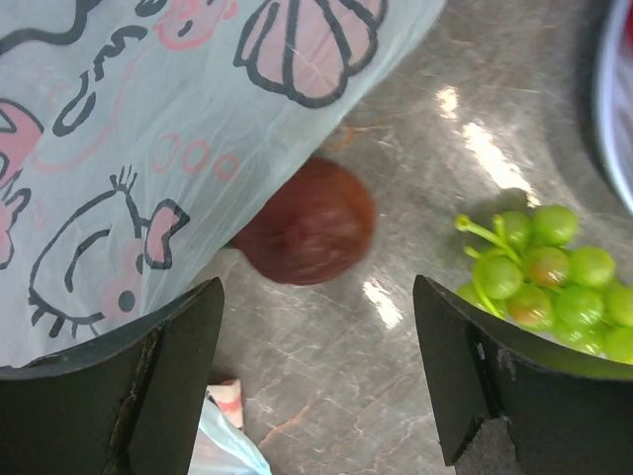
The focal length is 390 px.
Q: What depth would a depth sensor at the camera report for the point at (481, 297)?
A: About 17.6 cm.
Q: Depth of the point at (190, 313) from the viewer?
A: About 11.3 cm.
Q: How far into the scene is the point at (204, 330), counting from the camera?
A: About 12.5 cm.
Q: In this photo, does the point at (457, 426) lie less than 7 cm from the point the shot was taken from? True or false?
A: False.
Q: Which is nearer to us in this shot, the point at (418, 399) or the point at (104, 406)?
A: The point at (104, 406).
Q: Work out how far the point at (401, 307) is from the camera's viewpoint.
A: About 22.6 cm.
